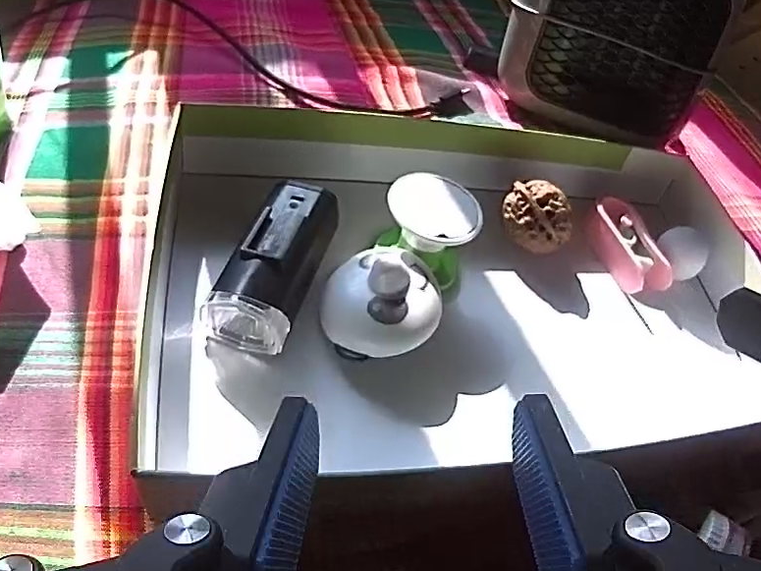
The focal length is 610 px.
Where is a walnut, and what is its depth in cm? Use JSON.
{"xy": [537, 216], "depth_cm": 23.6}
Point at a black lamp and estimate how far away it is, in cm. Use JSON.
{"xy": [272, 268], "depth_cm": 18.6}
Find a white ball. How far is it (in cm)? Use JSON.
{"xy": [684, 251], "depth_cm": 25.2}
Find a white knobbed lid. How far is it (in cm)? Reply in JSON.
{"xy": [382, 303], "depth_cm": 18.9}
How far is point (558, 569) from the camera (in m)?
0.078
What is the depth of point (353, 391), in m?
0.188
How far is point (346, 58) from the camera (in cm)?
32.9
